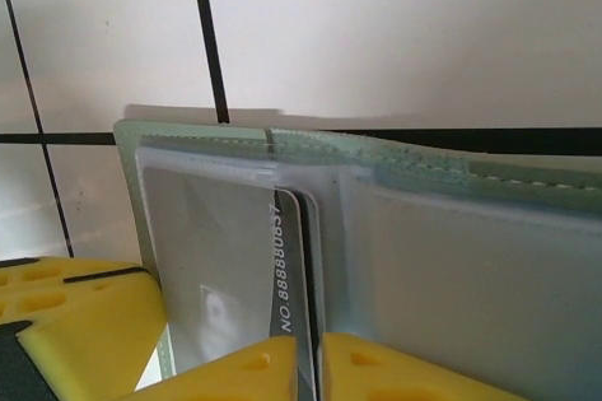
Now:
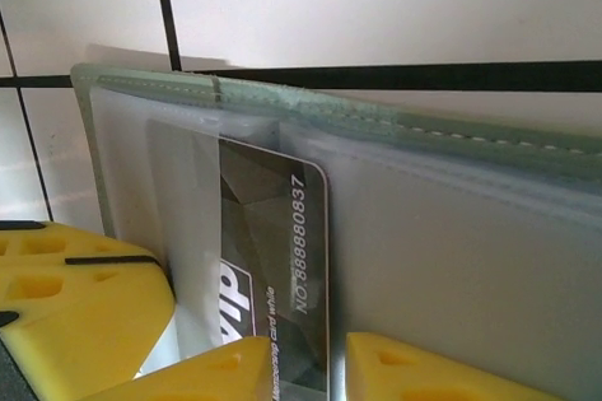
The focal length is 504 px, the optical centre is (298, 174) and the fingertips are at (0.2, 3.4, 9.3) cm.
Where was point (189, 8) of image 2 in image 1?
[239, 64]
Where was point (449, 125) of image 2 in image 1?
[530, 173]
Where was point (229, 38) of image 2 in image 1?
[284, 96]
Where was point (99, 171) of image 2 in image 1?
[144, 225]
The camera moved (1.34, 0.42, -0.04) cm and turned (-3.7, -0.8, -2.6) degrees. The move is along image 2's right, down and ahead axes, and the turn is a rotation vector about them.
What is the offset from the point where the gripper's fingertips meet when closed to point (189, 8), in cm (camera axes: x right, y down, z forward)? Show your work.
In image 1: (239, 64)
Lens distortion: small
Without the rotation = (239, 64) rotated by (3.7, 0.8, 2.6) degrees = (251, 27)
Shift in x = 251 - 189 = 62 px
Pixels from centre = 251 - 298 = -47 px
Depth = (focal length × move right - pixels from centre × move ahead) / shift = (504 × 1.34 - (-47) × (-0.04)) / 62 = (675.36 - 1.88) / 62 = 673.48 / 62 = 10.9 cm
Right of the camera = (x - centre x) × depth / focal length = (189 - 298) × 10.9 / 504 = -2.4 cm
Down from the camera = (y - centre y) × depth / focal length = (8 - 174) × 10.9 / 504 = -3.6 cm
Offset = (right, down, depth) - fingertips = (-2.4, -3.6, 10.9) - (0.2, 3.4, 9.3) = (-2.6, -7.0, 1.6) cm
If I closed now, would that point be between the fingertips? no
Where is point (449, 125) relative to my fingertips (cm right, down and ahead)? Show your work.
In image 1: (530, 173)
Lens distortion: small
Without the rotation = (530, 173) rotated by (3.7, 0.8, 2.6) degrees = (539, 151)
Shift in x = 539 - 449 = 90 px
Pixels from centre = 539 - 298 = 241 px
Depth = (focal length × move right - pixels from centre × move ahead) / shift = (504 × 1.34 - 241 × (-0.04)) / 90 = (675.36 - (-9.64)) / 90 = 685 / 90 = 7.6 cm
Right of the camera = (x - centre x) × depth / focal length = (449 - 298) × 7.6 / 504 = 2.3 cm
Down from the camera = (y - centre y) × depth / focal length = (125 - 174) × 7.6 / 504 = -0.7 cm
Offset = (right, down, depth) - fingertips = (2.3, -0.7, 7.6) - (0.2, 3.4, 9.3) = (2.1, -4.1, -1.7) cm
If I closed now, would that point be between the fingertips? no
